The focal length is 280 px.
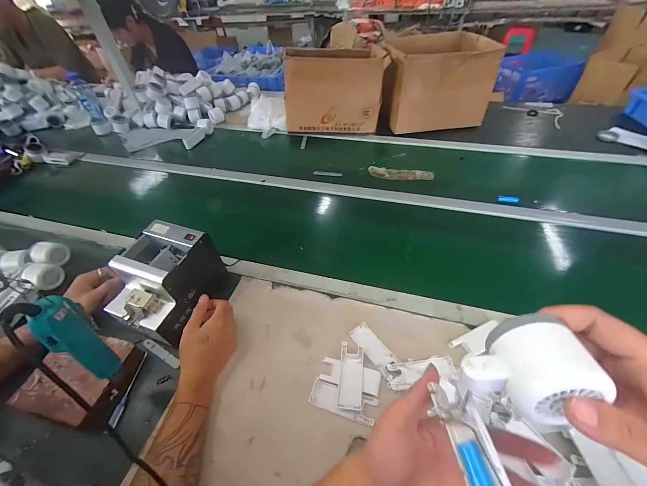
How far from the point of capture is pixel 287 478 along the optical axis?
1.284 ft

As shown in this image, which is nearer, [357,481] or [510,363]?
[510,363]

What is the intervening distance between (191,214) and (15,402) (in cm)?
99.4

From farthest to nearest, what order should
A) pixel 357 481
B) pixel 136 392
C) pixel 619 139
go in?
pixel 619 139 > pixel 136 392 > pixel 357 481

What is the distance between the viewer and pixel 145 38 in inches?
60.32

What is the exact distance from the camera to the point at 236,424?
0.437 m

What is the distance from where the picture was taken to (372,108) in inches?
39.53

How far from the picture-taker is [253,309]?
1.887 ft

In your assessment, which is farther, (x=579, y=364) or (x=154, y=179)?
(x=154, y=179)

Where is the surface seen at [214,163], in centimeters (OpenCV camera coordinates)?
(-45.1, -32.8, 115.7)

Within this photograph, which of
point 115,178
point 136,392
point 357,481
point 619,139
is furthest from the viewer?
point 115,178

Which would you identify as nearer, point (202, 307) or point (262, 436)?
point (262, 436)

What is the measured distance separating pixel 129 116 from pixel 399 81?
1167mm

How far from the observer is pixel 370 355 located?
0.500m

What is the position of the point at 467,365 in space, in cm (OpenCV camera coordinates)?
(10.4, 8.9, 20.2)

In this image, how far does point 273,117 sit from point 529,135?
1.043 metres

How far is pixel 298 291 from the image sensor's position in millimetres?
600

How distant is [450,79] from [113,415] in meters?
1.370

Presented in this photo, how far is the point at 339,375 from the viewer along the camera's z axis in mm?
470

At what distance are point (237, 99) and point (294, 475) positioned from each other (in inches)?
55.29

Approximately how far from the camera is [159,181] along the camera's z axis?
1200 mm

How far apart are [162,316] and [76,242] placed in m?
0.484

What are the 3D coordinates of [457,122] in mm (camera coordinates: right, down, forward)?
(540, -482, 1123)
